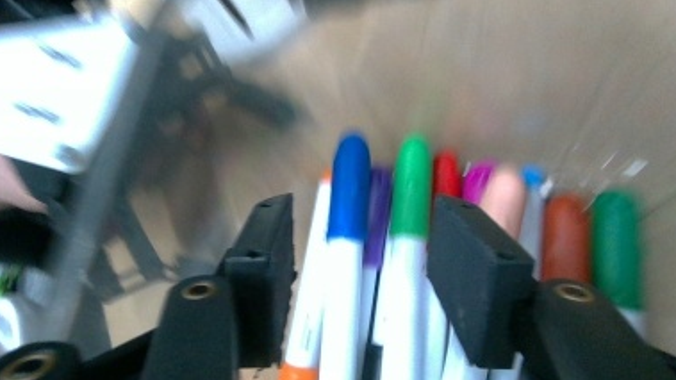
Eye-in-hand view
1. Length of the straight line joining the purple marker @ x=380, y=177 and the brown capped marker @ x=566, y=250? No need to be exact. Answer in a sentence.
The purple marker @ x=380, y=177 and the brown capped marker @ x=566, y=250 sit about 79 mm from each other.
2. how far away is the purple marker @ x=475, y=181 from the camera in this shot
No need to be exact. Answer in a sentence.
Looking through the camera, the purple marker @ x=475, y=181 is about 167 mm away.
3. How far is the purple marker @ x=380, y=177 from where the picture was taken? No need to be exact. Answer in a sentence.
From the lens, the purple marker @ x=380, y=177 is about 177 mm away.
